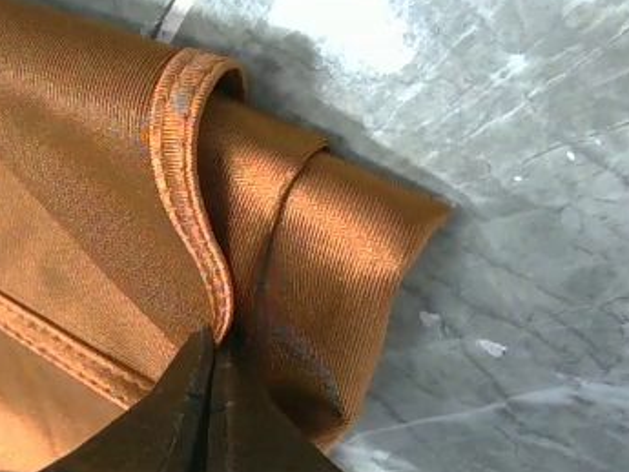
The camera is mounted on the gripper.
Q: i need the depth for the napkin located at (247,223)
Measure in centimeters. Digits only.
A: 12.3
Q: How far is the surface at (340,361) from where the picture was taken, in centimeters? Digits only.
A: 12.7
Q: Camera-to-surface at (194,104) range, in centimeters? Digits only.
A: 11.3
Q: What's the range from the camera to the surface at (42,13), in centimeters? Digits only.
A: 12.8
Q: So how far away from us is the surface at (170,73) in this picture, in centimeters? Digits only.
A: 11.5
